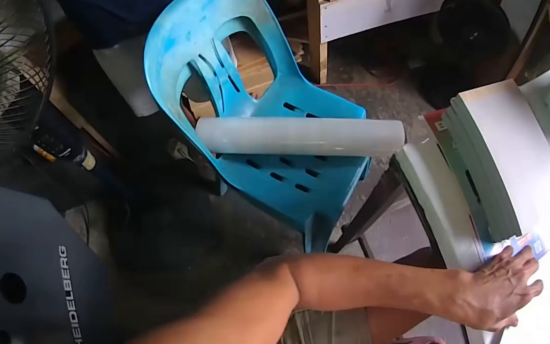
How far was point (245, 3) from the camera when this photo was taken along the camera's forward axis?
2.142 ft

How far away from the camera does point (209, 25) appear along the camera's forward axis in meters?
0.62

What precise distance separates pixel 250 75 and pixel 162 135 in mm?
486

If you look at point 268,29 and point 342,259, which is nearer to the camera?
point 342,259

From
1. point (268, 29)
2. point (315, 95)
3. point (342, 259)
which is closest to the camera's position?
point (342, 259)

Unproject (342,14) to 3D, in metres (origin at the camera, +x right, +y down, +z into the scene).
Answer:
(0.271, -0.575, 1.042)

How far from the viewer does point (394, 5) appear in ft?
3.54

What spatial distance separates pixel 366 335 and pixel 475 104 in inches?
14.38

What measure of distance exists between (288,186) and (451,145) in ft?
1.41

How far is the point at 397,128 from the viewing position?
27.17 inches

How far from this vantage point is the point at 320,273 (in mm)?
337

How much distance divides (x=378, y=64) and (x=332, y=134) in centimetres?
88.4

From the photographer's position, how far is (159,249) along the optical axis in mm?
1123

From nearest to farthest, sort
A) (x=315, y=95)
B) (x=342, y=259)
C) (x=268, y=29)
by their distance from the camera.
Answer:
(x=342, y=259), (x=268, y=29), (x=315, y=95)

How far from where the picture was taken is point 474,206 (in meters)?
0.38

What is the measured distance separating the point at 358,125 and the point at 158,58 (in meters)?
0.45

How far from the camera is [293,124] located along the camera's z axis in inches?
27.14

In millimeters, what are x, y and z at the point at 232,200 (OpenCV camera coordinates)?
(-162, 111, 1188)

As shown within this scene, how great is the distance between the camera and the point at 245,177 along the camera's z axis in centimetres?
77.8

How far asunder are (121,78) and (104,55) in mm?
79

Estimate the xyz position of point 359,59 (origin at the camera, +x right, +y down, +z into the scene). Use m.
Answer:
(0.420, -0.521, 1.387)
